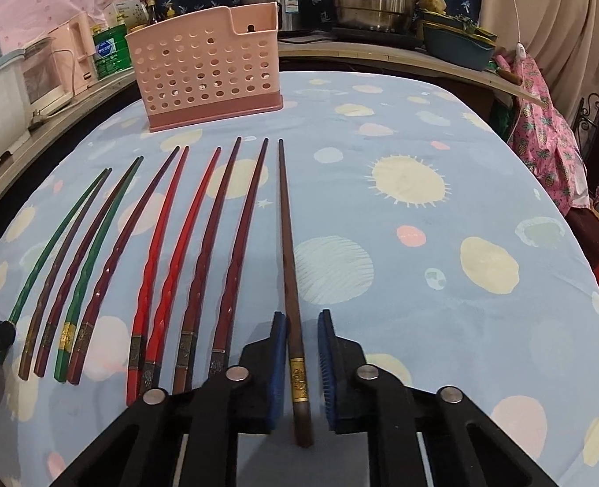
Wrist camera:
Range to pixel (172,308)? Give it in mm. A rough figure will do.
137 millimeters.
Range to pixel (328,39)? Give it in mm. A rough figure will do.
662 millimeters.
Range to pixel (261,75)? Give it in mm. A rough figure will do.
281 millimeters.
Range to pixel (76,190)? Give it in mm. A rough figure will do.
237 millimeters.
Range to pixel (113,179)? Give it in mm. A rough figure will do.
237 millimeters.
